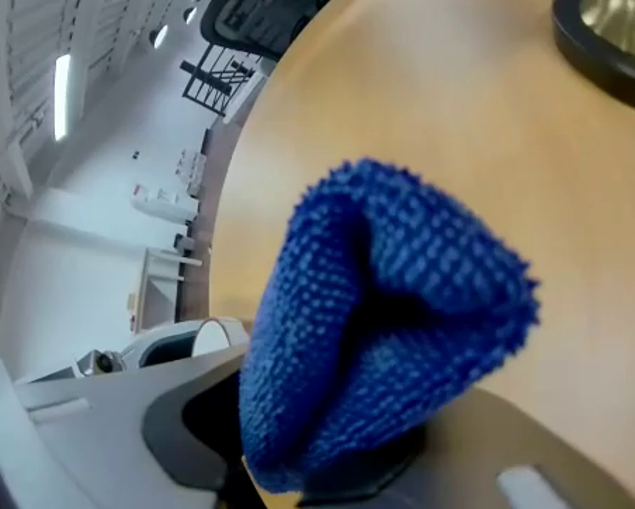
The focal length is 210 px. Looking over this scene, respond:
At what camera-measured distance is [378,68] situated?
0.634 ft

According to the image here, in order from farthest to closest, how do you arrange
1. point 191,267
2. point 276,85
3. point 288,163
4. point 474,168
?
point 191,267 → point 276,85 → point 288,163 → point 474,168

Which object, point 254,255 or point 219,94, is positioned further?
point 219,94

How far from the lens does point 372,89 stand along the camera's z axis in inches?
7.69

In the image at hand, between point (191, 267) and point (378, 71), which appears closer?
point (378, 71)

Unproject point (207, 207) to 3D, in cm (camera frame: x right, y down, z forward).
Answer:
(-172.4, -73.5, 298.6)

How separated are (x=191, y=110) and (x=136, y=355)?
5465 mm

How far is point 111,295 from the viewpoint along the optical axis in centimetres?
215.4

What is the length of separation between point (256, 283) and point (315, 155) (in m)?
0.18

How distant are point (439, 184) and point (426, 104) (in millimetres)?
80

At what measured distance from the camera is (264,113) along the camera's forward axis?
0.38 meters

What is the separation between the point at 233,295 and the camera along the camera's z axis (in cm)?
31.3

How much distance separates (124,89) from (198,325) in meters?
5.59

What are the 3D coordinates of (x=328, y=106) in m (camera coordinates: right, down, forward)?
(0.019, -0.195, 0.244)

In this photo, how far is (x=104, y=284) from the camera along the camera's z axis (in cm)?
211.6

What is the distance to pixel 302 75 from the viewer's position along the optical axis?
308 mm

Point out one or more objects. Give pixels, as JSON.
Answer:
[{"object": "blue cloth", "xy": [378, 308]}]

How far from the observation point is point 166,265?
2.75 m
